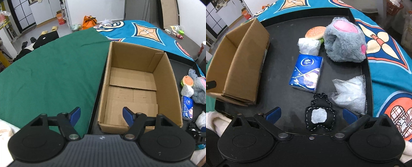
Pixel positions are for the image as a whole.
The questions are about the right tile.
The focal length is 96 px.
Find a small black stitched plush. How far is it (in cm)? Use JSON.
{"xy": [320, 115], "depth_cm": 14.8}
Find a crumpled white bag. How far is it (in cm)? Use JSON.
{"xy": [309, 47], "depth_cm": 17.7}
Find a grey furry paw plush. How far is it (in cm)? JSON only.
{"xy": [345, 41], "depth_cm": 13.2}
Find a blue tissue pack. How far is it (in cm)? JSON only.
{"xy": [307, 73], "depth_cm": 17.3}
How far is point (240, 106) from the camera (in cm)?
19.8
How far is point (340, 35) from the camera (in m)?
0.132
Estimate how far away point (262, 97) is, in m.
0.197
